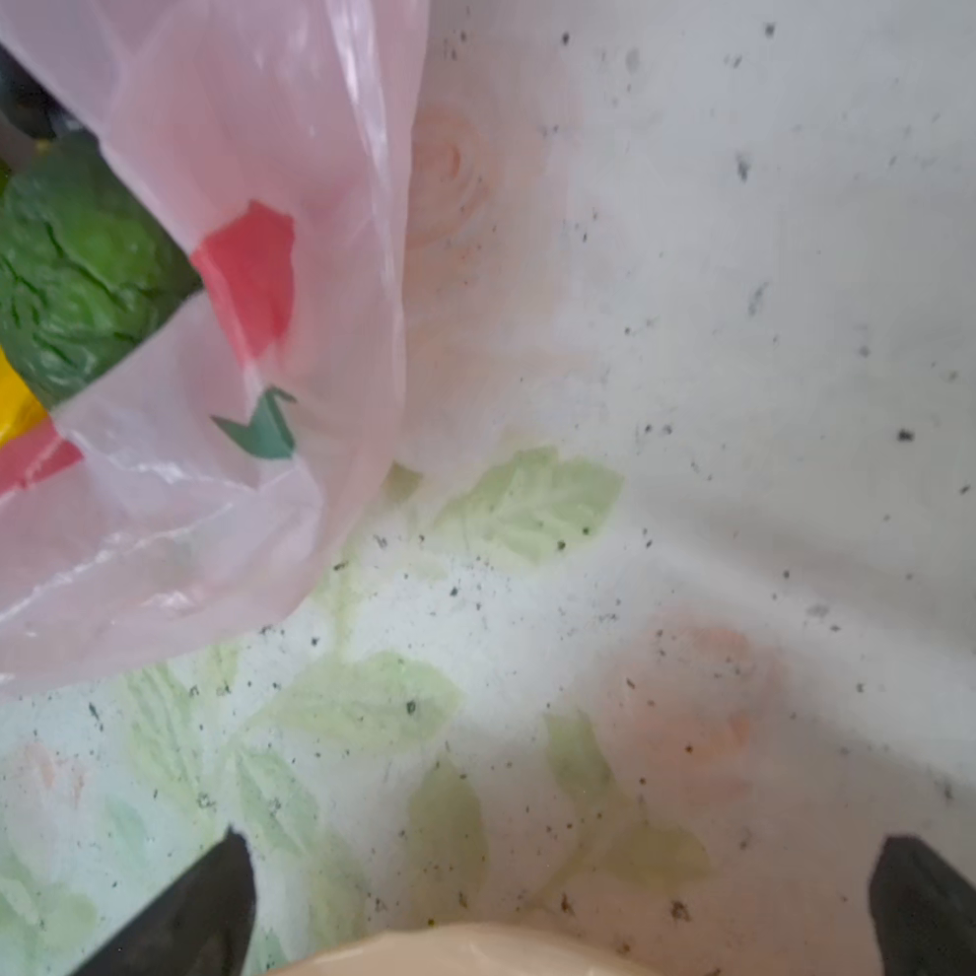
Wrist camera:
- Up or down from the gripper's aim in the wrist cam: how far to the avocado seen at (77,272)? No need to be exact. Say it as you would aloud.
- Six centimetres up.
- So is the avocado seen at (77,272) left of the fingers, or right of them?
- Left.
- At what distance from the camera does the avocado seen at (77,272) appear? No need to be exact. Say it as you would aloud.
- Fifteen centimetres.
